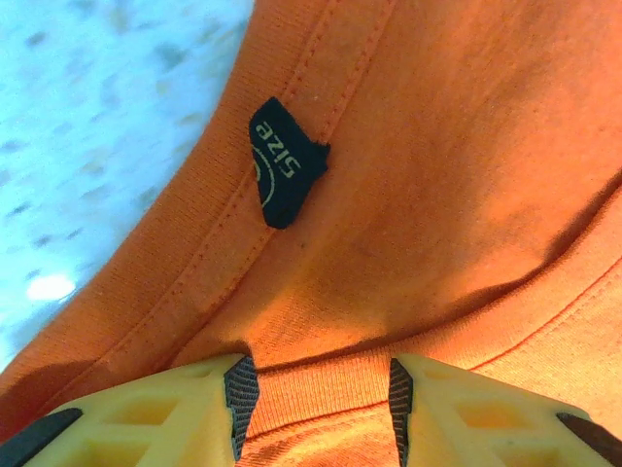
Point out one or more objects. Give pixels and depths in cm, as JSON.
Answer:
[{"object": "t-shirt", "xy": [436, 196], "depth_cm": 8.6}, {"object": "pale speckled desk", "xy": [97, 117], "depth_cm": 6.7}]

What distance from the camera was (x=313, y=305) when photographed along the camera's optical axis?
0.288ft

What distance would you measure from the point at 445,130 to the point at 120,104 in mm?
65

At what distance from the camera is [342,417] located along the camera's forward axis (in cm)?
10.0

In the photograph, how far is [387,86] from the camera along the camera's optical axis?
7.4 centimetres

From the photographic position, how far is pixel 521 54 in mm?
79

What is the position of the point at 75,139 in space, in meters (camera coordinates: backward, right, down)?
(-0.068, -0.043, -0.017)

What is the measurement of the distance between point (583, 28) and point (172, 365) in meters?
0.114

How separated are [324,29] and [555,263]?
0.083m

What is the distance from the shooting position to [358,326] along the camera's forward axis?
0.093 metres

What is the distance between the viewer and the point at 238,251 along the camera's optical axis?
0.078 metres

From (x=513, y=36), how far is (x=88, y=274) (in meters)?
0.100

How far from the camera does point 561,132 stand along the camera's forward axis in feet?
0.285

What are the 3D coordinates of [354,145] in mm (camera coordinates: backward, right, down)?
(-76, 9, -18)

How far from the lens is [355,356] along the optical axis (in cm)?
9.5
